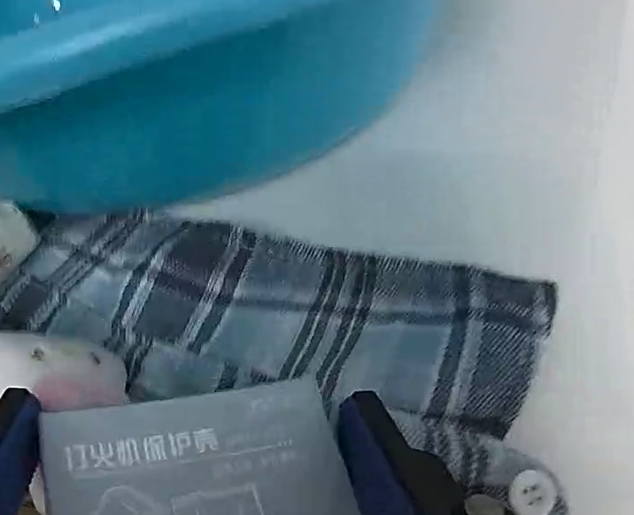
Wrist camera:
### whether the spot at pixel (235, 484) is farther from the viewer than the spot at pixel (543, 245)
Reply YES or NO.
NO.

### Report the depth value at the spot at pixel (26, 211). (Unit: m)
0.185

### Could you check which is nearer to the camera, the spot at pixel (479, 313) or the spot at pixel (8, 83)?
spot at pixel (8, 83)

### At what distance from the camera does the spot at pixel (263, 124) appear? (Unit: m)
0.163

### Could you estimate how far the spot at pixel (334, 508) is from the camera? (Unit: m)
0.101

